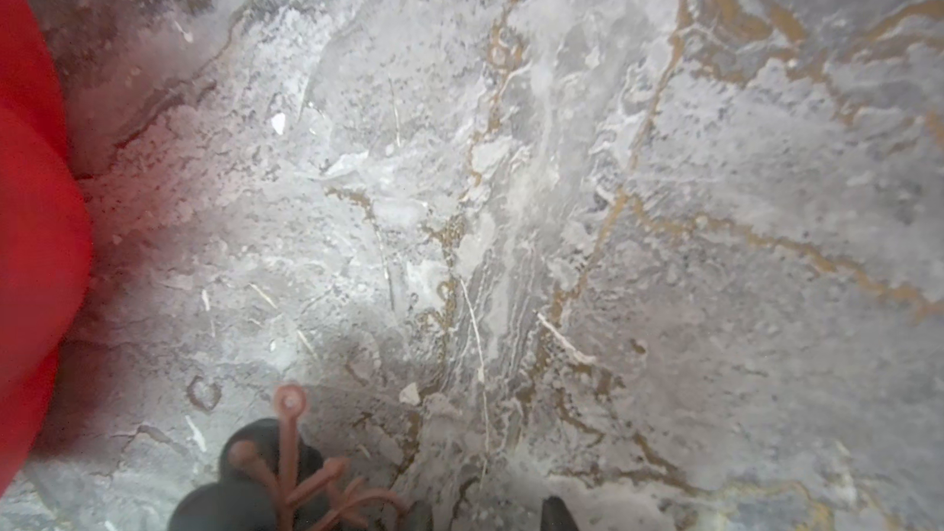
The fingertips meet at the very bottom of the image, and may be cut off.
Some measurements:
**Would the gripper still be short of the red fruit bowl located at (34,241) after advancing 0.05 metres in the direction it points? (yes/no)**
no

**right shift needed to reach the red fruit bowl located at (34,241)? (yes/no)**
no

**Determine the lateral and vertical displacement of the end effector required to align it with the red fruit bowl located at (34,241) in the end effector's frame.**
left 0.102 metres, then up 0.057 metres

